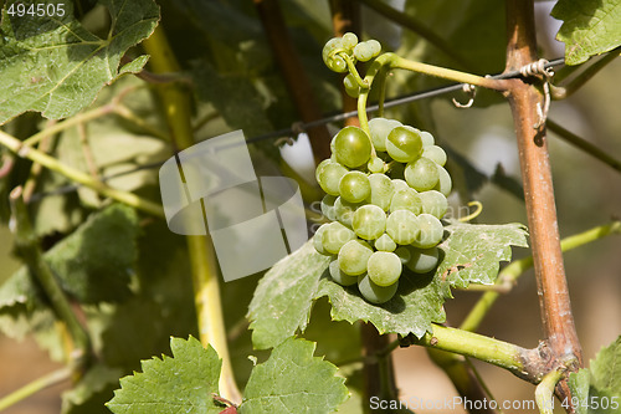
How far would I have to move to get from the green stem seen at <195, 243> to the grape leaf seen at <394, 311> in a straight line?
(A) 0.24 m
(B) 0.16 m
(B) 0.16 m
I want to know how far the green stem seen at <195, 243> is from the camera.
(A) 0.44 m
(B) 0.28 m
(A) 0.44 m
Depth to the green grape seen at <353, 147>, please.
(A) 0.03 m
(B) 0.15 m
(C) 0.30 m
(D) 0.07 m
(C) 0.30 m
